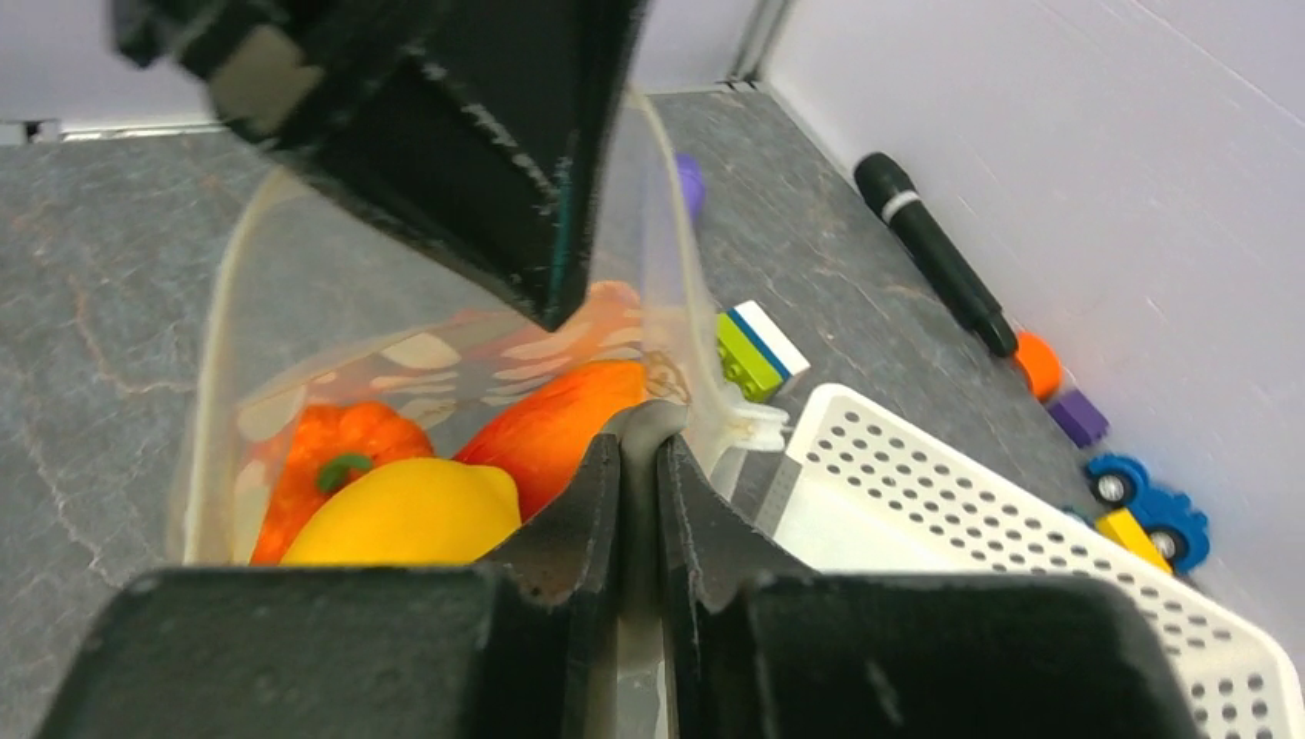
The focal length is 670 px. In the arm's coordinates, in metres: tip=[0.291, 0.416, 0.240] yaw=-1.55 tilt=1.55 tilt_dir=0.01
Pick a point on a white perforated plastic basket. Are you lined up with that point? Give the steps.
White perforated plastic basket: at (885, 504)
Spot straight below the gripper: (642, 446)
Gap right in the picture ≈ 0.213 m
Gap up in the picture ≈ 0.108 m (as if seen from straight overhead; perspective puts the point's pixel below the landing spot)
Picture right, in the arm's axes = (cos(yaw), sin(yaw)) = (cos(-1.55), sin(-1.55)) = (0.021, -1.000)
Picture up, in the arm's axes = (-sin(yaw), cos(yaw)) = (1.000, 0.021)
Move = gap right × picture right + gap up × picture up = 0.213 × (0.021, -1.000) + 0.108 × (1.000, 0.021) = (0.112, -0.211) m
Goal = tip + move = (0.291, 0.416) + (0.112, -0.211) = (0.403, 0.205) m
Length of the move = √(0.112² + (-0.211)²) = 0.239 m
Lined up (within 0.02 m)? 0.239 ≥ 0.02, so no
